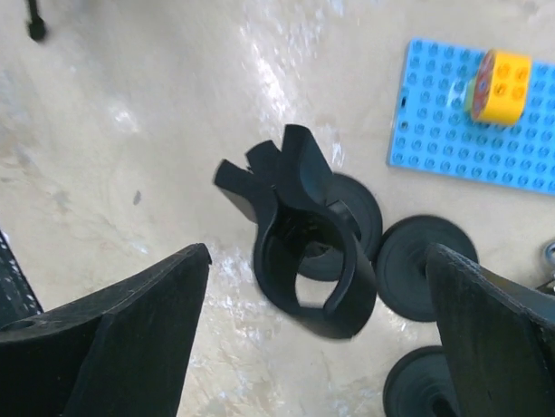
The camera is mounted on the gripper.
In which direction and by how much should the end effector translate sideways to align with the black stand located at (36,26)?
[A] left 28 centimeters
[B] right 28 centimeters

A

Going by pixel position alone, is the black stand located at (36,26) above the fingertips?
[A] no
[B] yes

B

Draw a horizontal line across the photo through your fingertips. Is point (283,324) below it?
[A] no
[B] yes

B

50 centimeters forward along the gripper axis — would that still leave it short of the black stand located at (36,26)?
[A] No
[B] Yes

A

